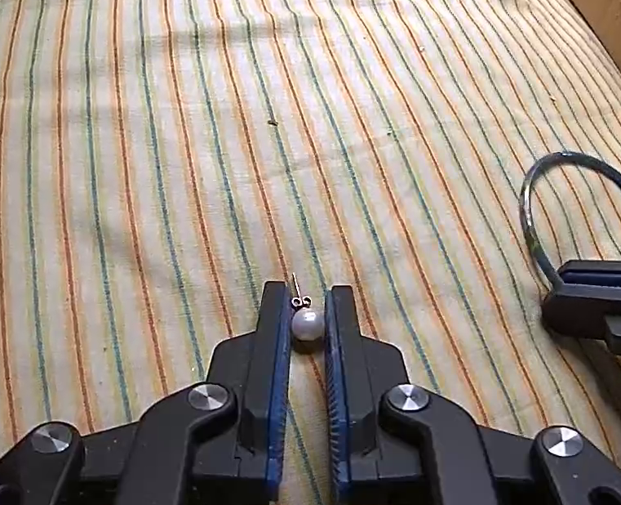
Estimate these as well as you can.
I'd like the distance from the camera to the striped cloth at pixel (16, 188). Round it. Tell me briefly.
The camera is 5 inches from the striped cloth at pixel (16, 188).

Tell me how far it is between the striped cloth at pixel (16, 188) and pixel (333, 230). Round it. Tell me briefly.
I'd say 4 inches.

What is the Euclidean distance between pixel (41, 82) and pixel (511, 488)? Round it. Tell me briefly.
About 6 inches.

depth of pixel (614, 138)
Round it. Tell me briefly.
It's roughly 7 inches from the lens.

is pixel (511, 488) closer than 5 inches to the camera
yes

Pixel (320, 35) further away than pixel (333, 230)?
yes

